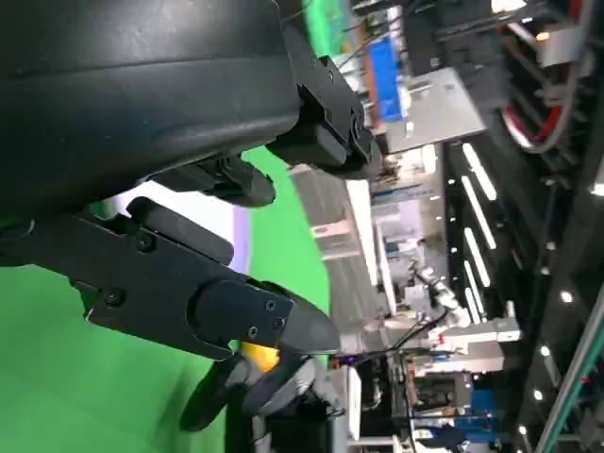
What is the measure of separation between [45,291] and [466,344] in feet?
9.01

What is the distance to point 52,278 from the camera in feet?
0.64

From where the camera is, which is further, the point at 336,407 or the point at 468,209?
the point at 468,209

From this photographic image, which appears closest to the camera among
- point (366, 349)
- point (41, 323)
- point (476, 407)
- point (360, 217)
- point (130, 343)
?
point (41, 323)

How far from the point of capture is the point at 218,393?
0.27 m

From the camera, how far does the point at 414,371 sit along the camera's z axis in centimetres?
313.9

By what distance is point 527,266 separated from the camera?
181.98 inches

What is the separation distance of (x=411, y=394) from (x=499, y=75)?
245.2cm

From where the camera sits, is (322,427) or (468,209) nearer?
(322,427)

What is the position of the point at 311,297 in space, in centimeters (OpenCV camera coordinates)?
(0.9, 13.2, 70.0)

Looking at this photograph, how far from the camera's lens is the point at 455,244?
4.89 meters

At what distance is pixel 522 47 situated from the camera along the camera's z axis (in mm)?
3943

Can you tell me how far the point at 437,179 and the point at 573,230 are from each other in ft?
5.34

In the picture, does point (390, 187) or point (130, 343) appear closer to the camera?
point (130, 343)

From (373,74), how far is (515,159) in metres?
4.02

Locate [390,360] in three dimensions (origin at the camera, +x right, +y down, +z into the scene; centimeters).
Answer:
(65.8, 105.0, 293.4)

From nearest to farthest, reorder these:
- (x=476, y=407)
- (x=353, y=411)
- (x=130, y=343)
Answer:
(x=130, y=343)
(x=353, y=411)
(x=476, y=407)

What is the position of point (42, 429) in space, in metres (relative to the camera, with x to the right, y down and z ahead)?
(-0.128, 0.099, 0.179)

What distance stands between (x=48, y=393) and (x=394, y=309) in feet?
10.19

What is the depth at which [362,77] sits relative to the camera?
1136mm

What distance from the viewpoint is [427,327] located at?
264.5cm

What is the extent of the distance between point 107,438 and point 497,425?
18.184 feet

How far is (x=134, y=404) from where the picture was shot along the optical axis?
0.775ft
